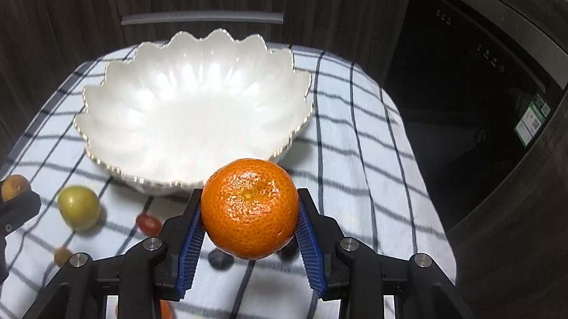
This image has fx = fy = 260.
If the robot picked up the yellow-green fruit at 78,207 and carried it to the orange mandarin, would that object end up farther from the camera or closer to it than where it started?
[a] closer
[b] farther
[a] closer
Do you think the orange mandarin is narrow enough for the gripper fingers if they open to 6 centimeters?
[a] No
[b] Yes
[b] Yes
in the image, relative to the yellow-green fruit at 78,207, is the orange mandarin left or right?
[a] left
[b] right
[b] right
